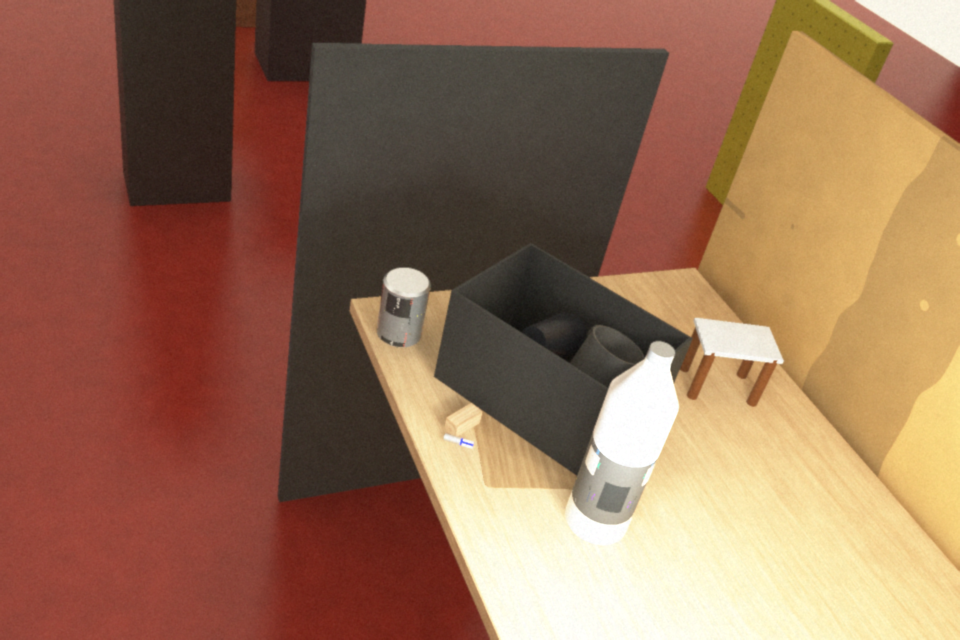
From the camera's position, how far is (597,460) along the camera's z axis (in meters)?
1.219

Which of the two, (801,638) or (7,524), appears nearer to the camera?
(801,638)

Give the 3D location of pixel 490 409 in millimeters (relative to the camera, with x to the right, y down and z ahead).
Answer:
(16, 134, 1439)

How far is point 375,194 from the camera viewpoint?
1865mm

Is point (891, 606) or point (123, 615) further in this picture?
point (123, 615)

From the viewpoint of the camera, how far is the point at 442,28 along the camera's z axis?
4.864 metres

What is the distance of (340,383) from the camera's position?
216.1 cm

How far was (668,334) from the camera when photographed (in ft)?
4.669

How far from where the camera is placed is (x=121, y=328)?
107.26 inches

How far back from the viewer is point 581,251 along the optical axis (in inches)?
85.58

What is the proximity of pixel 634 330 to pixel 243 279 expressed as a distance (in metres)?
1.825

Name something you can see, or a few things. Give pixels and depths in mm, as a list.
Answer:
- bottle [623, 448]: 1182 mm
- cup [558, 333]: 1413 mm

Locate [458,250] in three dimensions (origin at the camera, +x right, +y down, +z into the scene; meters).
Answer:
(-0.046, -0.148, 2.036)

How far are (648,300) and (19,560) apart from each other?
1.469 metres

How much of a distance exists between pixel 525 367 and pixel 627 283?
504 mm

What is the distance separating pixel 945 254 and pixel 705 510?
1.640ft

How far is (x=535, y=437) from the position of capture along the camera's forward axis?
1403 mm

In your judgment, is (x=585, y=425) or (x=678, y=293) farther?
(x=678, y=293)
